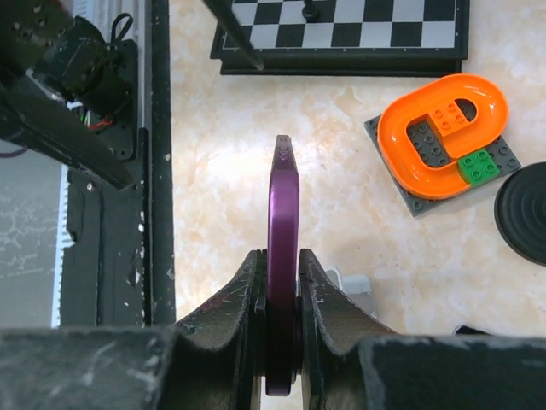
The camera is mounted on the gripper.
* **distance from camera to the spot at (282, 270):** 10 cm
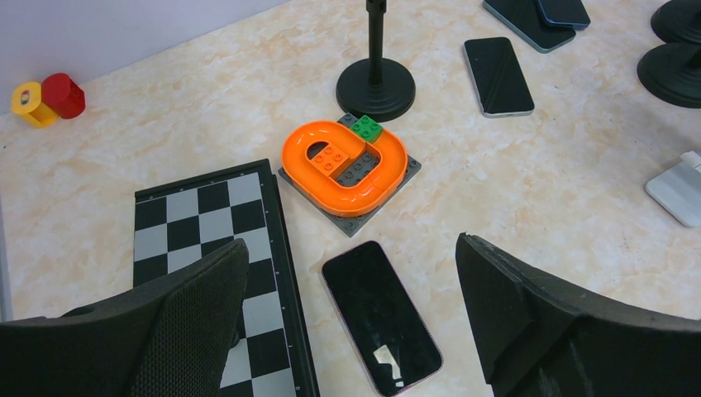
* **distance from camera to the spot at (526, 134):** 47 cm
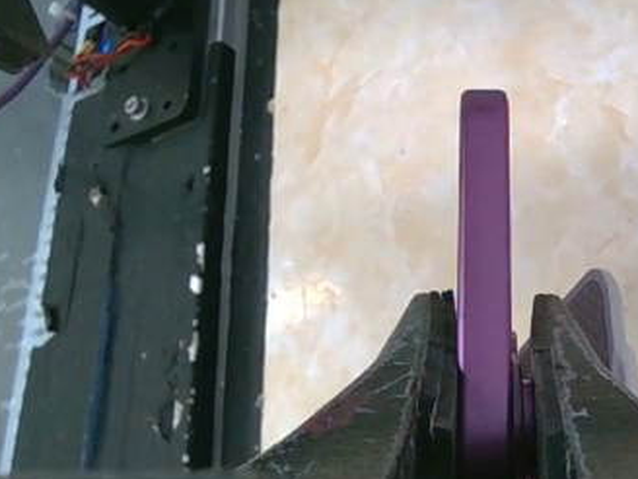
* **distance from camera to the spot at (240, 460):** 40 cm
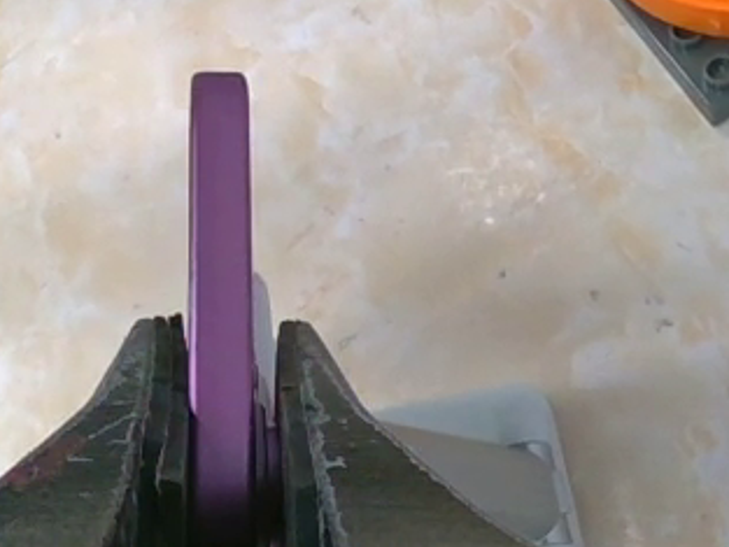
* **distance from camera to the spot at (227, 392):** 11 cm
